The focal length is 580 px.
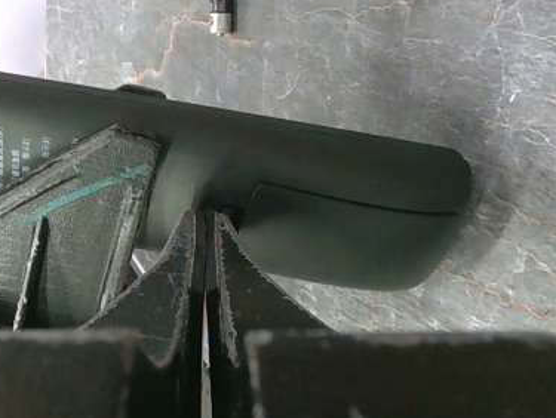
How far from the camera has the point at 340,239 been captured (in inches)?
6.25

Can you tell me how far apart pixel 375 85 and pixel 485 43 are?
0.138ft

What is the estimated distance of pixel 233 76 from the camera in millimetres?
265

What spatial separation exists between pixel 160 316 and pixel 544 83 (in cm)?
11.5

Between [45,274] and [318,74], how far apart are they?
4.82 inches

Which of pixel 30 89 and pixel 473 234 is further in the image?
pixel 473 234

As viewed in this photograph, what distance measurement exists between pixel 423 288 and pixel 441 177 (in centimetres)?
4.7

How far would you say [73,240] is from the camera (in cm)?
14.6

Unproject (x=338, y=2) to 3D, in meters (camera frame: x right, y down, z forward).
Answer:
(0.021, -0.073, 0.202)

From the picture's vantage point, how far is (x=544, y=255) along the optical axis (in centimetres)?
15.8

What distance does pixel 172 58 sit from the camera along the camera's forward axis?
312 mm

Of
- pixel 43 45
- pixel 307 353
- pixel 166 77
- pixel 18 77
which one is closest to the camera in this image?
pixel 307 353

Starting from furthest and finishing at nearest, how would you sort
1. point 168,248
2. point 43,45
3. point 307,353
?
point 43,45 → point 168,248 → point 307,353

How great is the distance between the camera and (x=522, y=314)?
167 mm

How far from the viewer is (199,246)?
126 mm

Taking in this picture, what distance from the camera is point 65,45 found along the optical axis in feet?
1.57

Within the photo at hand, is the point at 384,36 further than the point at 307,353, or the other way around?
the point at 384,36

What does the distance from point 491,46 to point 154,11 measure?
22.1cm

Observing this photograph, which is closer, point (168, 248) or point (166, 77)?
point (168, 248)

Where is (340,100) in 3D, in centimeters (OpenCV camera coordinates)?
(2.2, -3.9, 21.0)

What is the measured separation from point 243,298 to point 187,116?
0.219 feet

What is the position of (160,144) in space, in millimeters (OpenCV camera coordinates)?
(-29, -16, 141)

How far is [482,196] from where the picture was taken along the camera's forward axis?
17.0cm
